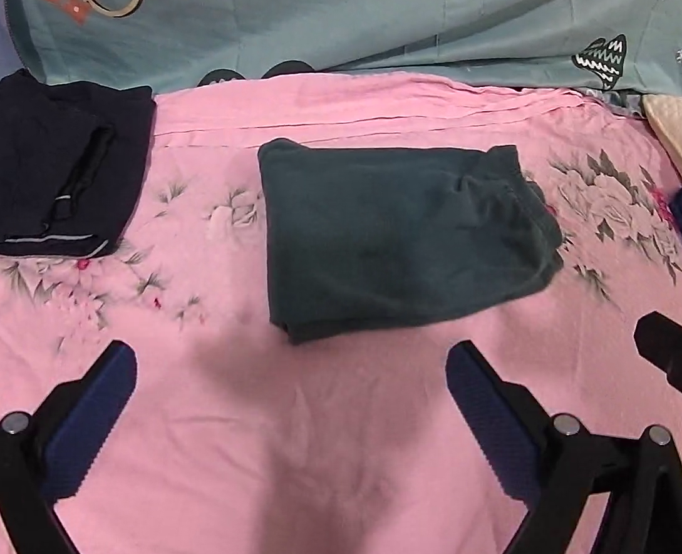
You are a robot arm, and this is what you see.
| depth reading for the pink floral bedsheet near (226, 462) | 22.5cm |
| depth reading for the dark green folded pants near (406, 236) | 30.2cm |
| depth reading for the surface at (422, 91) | 39.9cm |
